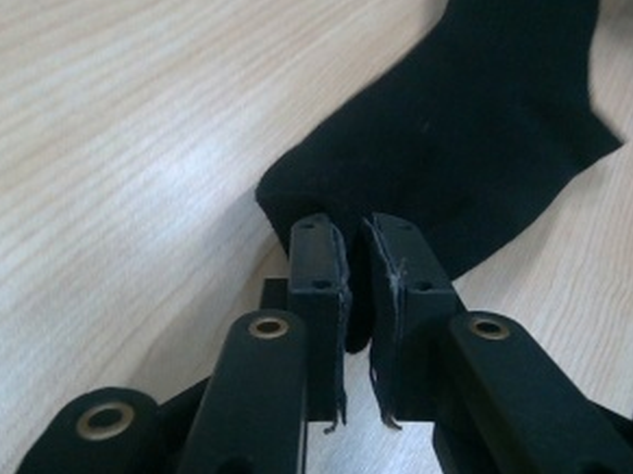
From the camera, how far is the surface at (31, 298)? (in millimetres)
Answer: 116 millimetres.
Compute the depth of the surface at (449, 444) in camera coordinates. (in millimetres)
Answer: 73 millimetres.
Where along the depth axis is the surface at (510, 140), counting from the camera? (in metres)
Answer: 0.192 metres.
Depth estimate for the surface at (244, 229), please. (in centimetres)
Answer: 14.3 centimetres.
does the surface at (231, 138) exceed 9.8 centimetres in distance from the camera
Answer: Yes.
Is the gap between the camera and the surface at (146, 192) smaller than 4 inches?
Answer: No.
